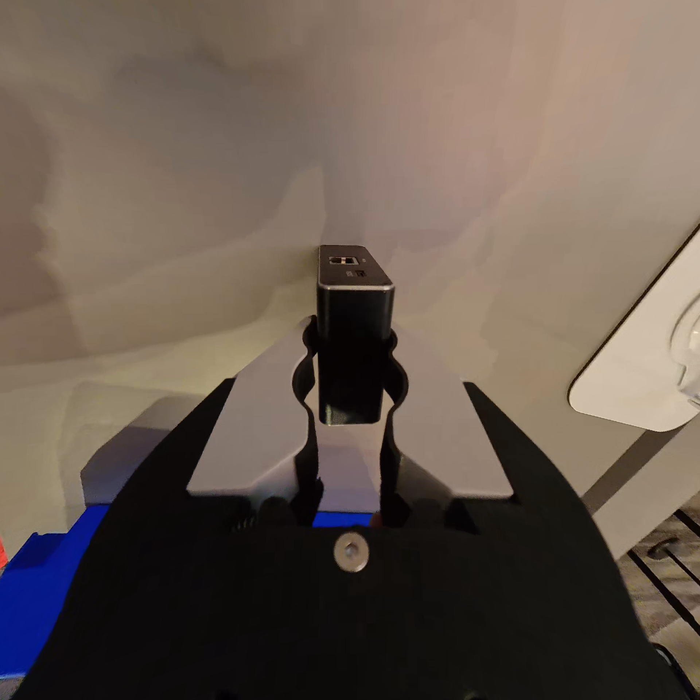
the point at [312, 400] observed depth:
8.9 inches.
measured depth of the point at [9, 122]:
5.1 inches.
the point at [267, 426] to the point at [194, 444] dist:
0.7 inches.
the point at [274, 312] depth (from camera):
7.4 inches.
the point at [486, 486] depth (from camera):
2.5 inches.
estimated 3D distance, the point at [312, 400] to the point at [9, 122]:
8.2 inches.
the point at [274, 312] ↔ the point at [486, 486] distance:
6.1 inches.
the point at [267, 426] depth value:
3.0 inches.
